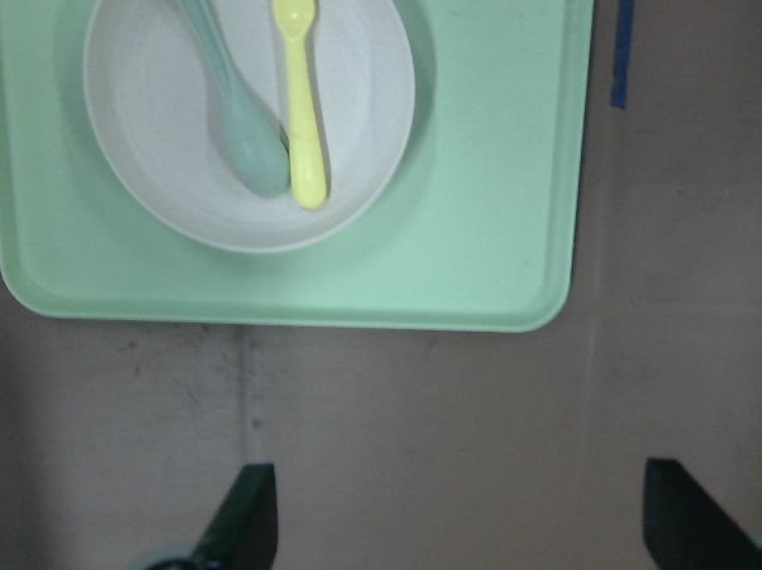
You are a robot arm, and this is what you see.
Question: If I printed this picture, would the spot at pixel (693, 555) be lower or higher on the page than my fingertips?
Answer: Lower.

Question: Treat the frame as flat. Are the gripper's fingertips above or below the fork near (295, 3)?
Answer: Below.

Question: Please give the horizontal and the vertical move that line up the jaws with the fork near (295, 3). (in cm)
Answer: Left: 8.4 centimeters and up: 19.0 centimeters.

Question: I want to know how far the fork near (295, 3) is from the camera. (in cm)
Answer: 36.5 centimeters.

